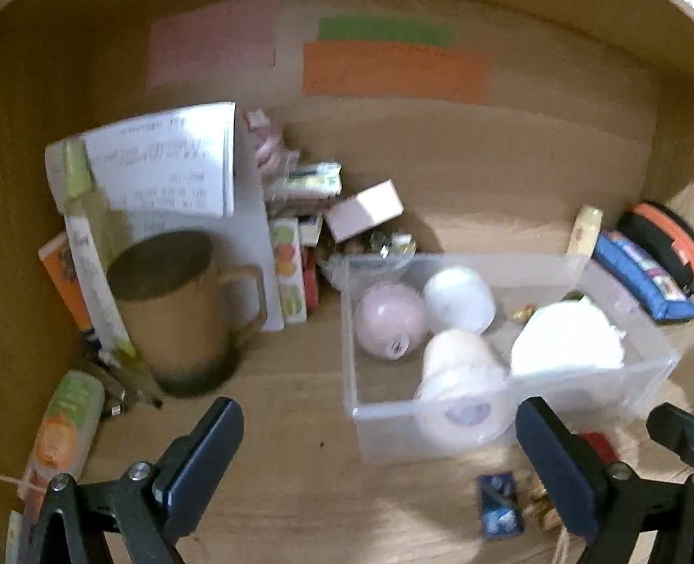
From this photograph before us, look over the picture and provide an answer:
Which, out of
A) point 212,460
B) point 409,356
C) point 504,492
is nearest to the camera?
point 212,460

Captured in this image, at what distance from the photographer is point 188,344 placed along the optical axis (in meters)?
0.223

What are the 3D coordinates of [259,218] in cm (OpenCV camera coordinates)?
(-6.9, -5.0, 25.6)

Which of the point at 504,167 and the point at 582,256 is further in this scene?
the point at 504,167

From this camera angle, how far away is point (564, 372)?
193mm

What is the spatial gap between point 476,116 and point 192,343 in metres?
0.369

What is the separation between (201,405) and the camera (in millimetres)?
243

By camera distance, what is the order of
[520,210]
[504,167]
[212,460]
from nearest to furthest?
[212,460] → [504,167] → [520,210]

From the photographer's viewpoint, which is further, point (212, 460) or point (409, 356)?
point (409, 356)

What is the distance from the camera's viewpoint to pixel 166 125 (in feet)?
0.576

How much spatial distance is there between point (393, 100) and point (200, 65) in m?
0.218

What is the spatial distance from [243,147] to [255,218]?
6.2cm

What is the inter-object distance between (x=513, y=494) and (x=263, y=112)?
410 mm

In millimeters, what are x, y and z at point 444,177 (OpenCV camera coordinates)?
(114, -127, 374)

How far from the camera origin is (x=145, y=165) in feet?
0.627

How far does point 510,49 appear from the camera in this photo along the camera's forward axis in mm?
284

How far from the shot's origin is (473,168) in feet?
1.206

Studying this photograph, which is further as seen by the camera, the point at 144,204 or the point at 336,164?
the point at 336,164

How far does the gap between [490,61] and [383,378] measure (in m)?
0.362

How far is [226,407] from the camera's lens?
95 millimetres

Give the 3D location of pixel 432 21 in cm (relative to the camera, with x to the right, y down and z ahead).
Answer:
(8.2, -28.5, 27.2)

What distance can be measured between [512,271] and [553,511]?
0.221 metres

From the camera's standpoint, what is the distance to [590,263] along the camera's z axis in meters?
0.277
